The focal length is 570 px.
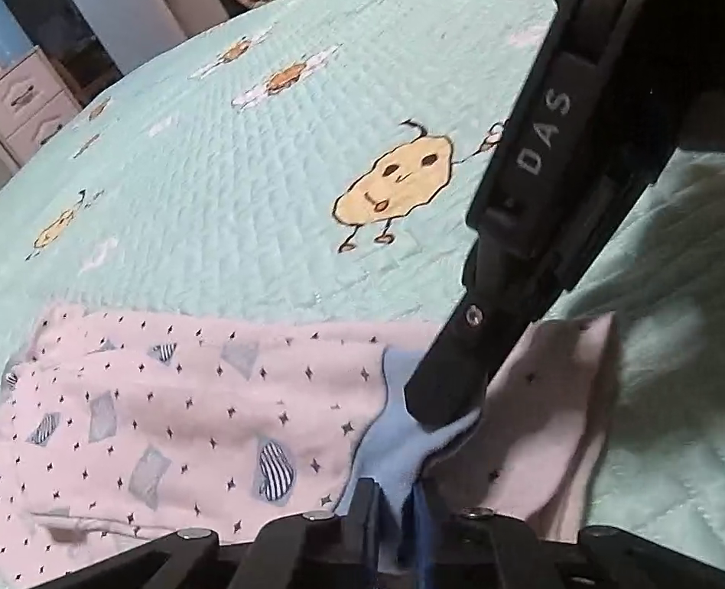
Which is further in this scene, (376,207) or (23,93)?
(23,93)

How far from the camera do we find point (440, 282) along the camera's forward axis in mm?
257

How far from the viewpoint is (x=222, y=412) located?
9.36 inches

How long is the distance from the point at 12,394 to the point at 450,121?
0.371 m

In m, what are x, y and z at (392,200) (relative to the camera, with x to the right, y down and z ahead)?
(0.017, -0.055, 0.326)

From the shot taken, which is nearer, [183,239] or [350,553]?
[350,553]

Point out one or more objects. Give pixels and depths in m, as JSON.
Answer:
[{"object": "pink patterned garment", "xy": [189, 416], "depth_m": 0.246}, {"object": "quilted mint bedspread", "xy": [219, 187], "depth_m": 0.471}]

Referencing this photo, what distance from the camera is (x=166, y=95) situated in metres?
0.950

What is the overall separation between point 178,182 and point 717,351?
0.501 metres

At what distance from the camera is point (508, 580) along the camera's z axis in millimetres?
74

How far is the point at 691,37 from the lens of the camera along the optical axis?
0.128 metres

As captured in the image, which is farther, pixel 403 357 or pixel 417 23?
pixel 417 23

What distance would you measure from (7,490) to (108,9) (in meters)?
3.244

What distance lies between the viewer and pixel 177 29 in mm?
2538

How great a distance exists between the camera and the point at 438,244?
0.278m

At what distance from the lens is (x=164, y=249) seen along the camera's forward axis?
0.436 m

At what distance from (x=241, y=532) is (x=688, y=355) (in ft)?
0.596

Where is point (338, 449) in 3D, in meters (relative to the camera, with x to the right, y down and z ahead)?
(-0.009, 0.056, 0.201)
